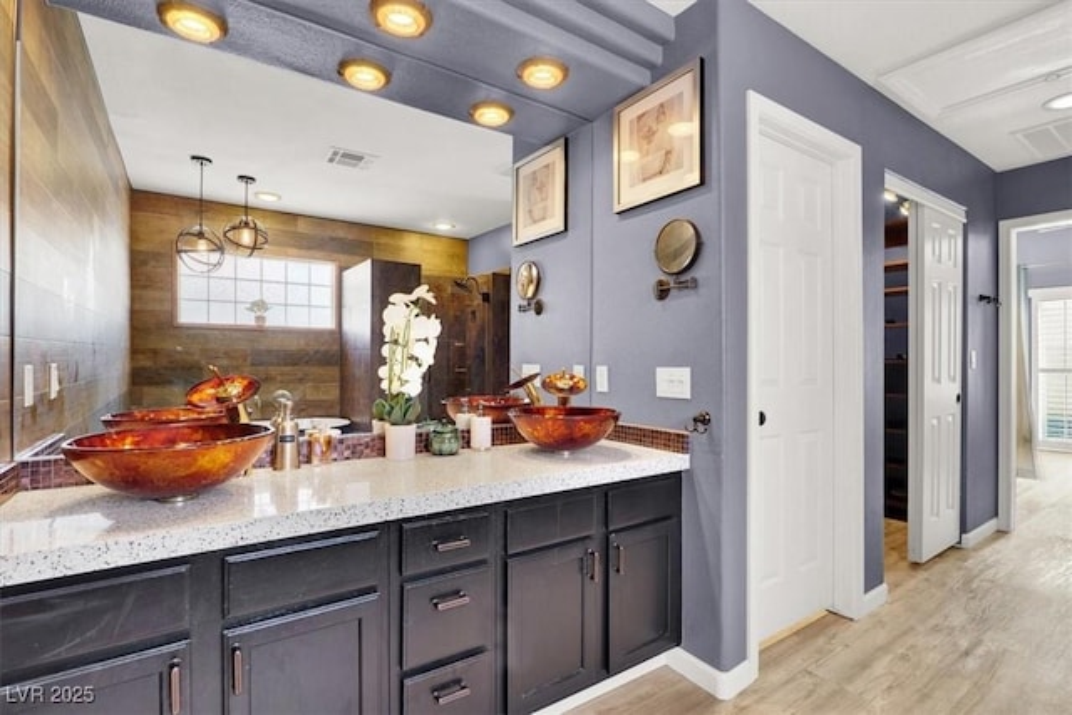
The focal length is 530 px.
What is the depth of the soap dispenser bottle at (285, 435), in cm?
172.2
